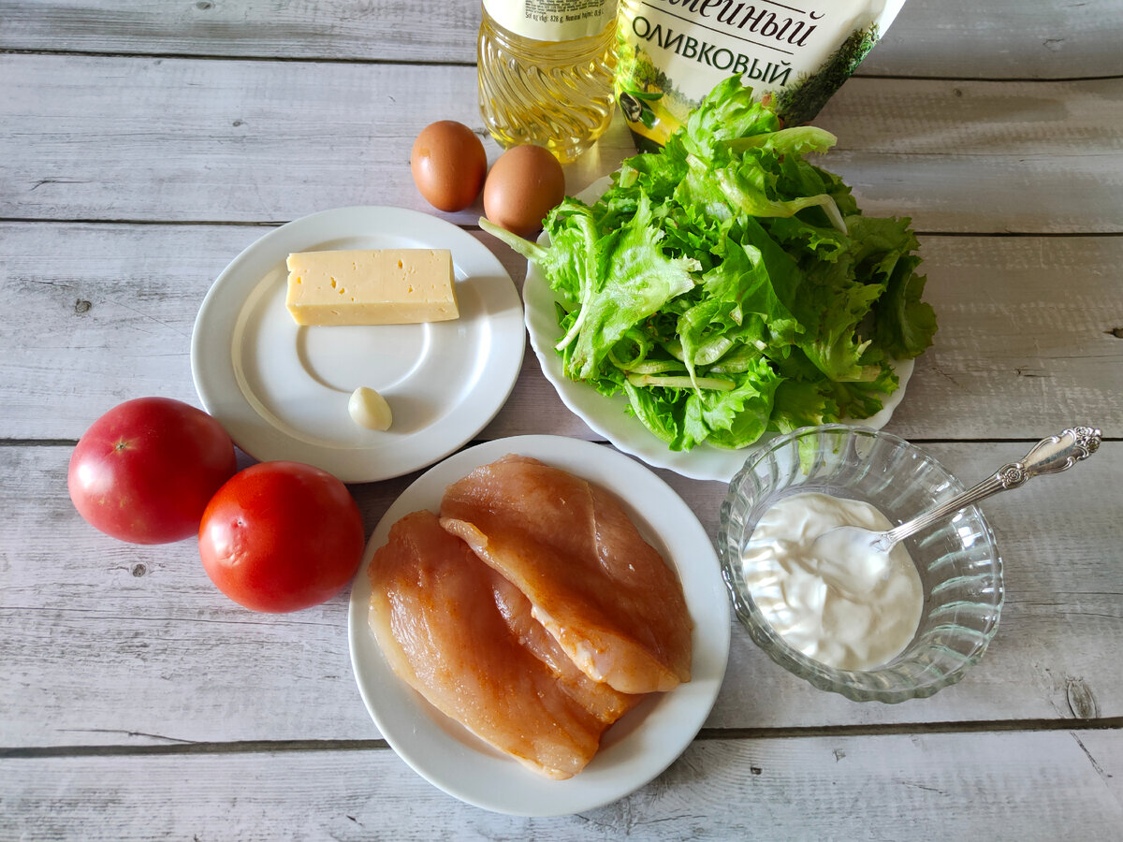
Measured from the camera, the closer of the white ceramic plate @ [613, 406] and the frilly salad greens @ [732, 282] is the frilly salad greens.
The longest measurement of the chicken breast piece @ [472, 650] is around 14.7 cm.
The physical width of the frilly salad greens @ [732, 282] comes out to 25.0 cm.
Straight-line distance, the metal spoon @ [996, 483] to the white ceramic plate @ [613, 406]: 20.2 cm.
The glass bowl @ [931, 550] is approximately 13.3 cm in width.
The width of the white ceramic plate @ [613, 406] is 20.6 cm.
